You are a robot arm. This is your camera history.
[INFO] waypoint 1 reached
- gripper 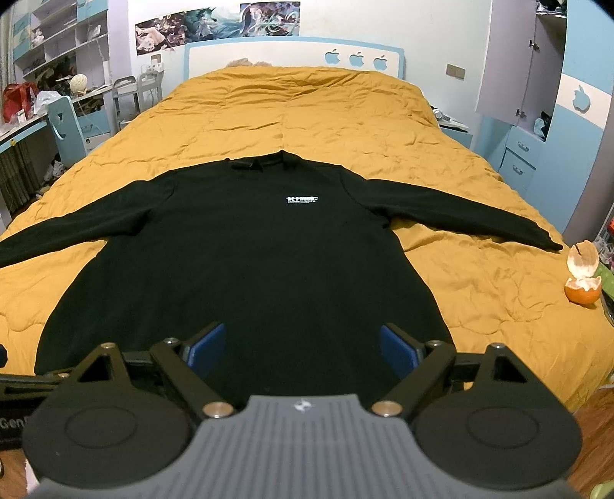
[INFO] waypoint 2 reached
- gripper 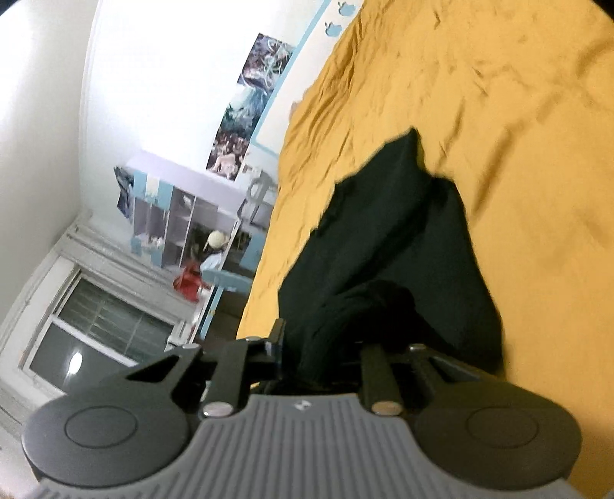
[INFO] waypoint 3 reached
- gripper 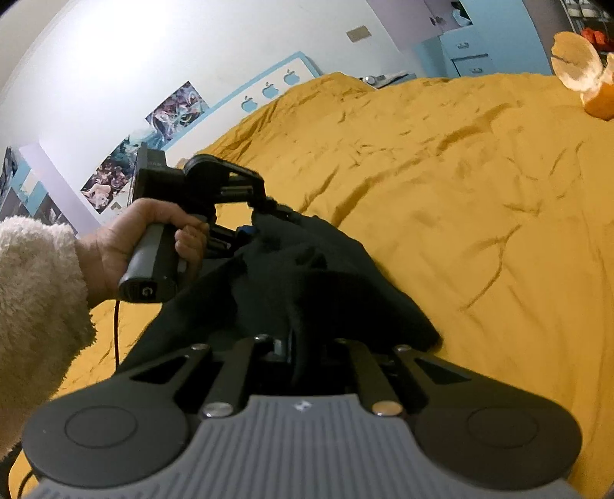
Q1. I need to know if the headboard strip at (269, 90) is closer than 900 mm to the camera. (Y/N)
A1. N

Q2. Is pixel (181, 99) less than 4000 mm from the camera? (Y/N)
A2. Y

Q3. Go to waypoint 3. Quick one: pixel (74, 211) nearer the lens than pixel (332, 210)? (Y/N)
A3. N

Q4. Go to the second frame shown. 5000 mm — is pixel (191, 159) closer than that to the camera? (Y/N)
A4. Y

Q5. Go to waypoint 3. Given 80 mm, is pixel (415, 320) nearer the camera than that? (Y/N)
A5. N

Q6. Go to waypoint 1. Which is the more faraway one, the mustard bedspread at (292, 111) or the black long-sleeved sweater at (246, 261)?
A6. the mustard bedspread

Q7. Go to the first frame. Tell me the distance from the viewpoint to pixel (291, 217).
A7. 528 mm

